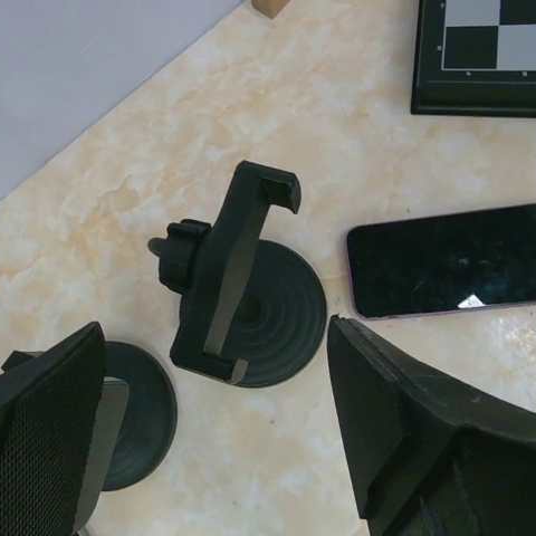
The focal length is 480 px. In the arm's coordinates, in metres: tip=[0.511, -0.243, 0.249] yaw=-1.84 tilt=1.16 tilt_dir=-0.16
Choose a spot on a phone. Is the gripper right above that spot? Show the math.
Phone: pixel (461, 258)
Where the gripper would land: (293, 375)
Error right in the picture ~ 0.122 m
Error up in the picture ~ 0.079 m
Picture right, in the arm's axes = (cos(yaw), sin(yaw)) = (cos(-1.84), sin(-1.84)) = (-0.266, -0.964)
Picture up, in the arm's axes = (-sin(yaw), cos(yaw)) = (0.964, -0.266)
Move = error right * picture right + error up * picture up = 0.122 * (-0.266, -0.964) + 0.079 * (0.964, -0.266) = (0.044, -0.139) m
Goal = tip + move = (0.511, -0.243) + (0.044, -0.139) = (0.555, -0.382) m
Distance to move = sqrt(0.044**2 + (-0.139)**2) = 0.146 m
Lined up (within 0.02 m)? 0.146 >= 0.02, so no
